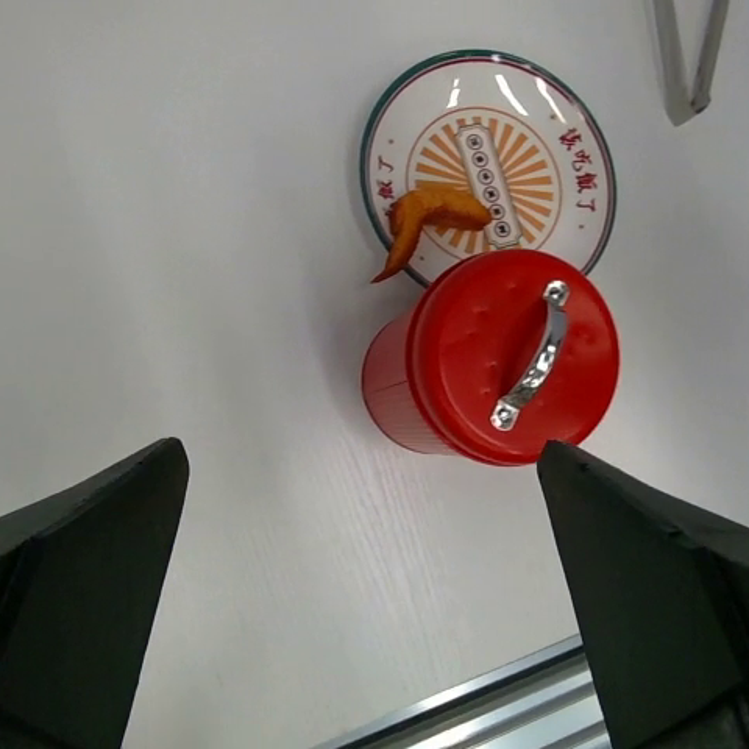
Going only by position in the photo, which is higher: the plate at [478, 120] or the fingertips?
The plate at [478, 120] is higher in the photo.
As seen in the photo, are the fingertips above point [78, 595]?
Yes.
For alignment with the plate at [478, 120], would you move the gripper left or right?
That's right.
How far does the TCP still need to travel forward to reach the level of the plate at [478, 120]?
The plate at [478, 120]: 370 mm.
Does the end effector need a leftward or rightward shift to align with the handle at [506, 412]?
right
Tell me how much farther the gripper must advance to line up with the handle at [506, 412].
91 mm more.
